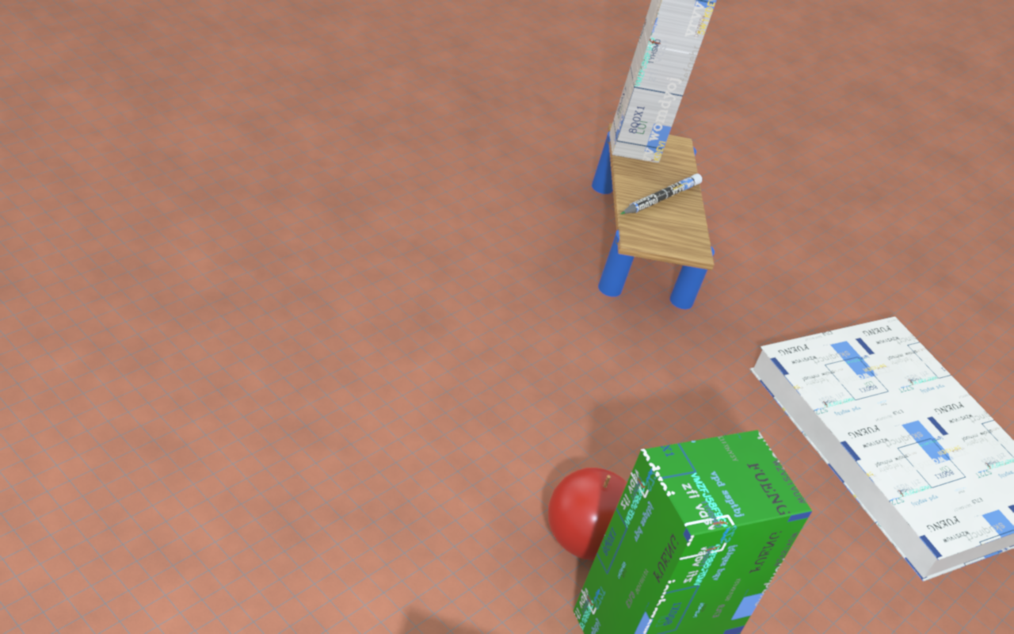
900 millimetres: is the box at (693,540) farther than that from the camera? Yes or no?
=> No.
Is the pen at (663,194) less than 1700 millimetres from the camera? Yes or no?
=> Yes.
How distant is the surface at (919,311) from the pen at (663,194) in mm?
=> Best guess: 280 millimetres.
The surface at (432,189) vs the surface at (990,479): is the first one nearer the camera? Yes or no?
=> No.
In this picture, how far from the camera is the surface at (919,311) in mm?
=> The depth is 1158 millimetres.
What's the spatial distance between the box at (693,540) and the surface at (889,509) in mm?
=> I'd say 312 millimetres.
how far away is the surface at (613,157) from the camera in this shot
[mm]
=> 1130 millimetres.
From the camera, how far is the surface at (721,601) in mm?
=> The depth is 744 millimetres.
